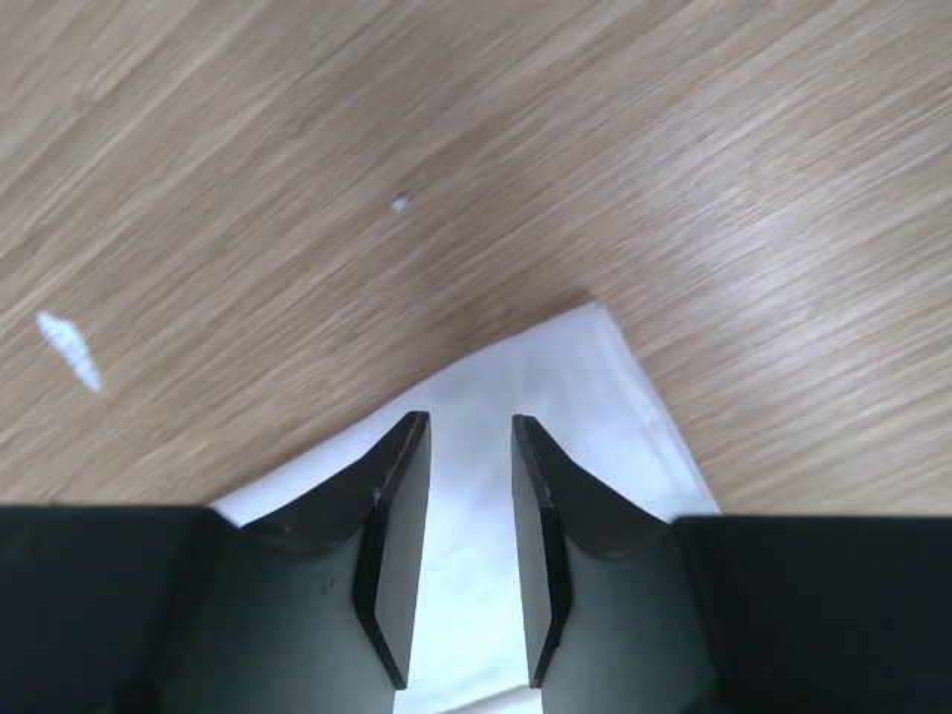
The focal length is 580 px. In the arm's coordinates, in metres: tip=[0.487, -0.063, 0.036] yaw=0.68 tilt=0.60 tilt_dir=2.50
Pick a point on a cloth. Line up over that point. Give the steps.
Cloth: pixel (570, 372)
Going straight down, the gripper lands at: (479, 400)
Offset right in the image ≈ 0.025 m
Offset up in the image ≈ 0.010 m
Image right, in the arm's axes = (cos(yaw), sin(yaw)) = (cos(0.68), sin(0.68)) = (0.778, 0.629)
Image up, in the arm's axes = (-sin(yaw), cos(yaw)) = (-0.629, 0.778)
Move = offset right × image right + offset up × image up = 0.025 × (0.778, 0.629) + 0.010 × (-0.629, 0.778) = (0.013, 0.024) m
New position = tip + move = (0.487, -0.063) + (0.013, 0.024) = (0.500, -0.039) m
Length of the move = √(0.013² + 0.024²) = 0.027 m
Lined up to begin with (within 0.02 m)? 0.027 ≥ 0.02, so no
